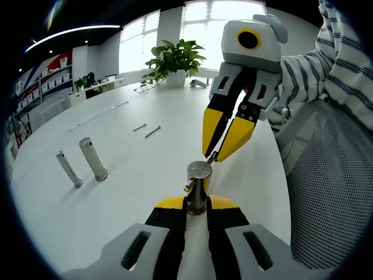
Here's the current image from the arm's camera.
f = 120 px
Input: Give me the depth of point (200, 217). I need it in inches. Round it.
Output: Maybe 5 in.
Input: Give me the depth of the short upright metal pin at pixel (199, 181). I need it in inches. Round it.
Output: Maybe 4 in.
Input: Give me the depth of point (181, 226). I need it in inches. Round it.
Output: Maybe 3 in.
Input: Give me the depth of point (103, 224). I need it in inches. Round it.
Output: Maybe 4 in.
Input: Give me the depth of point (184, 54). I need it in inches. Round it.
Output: Maybe 25 in.
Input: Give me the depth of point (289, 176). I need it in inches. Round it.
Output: Maybe 9 in.
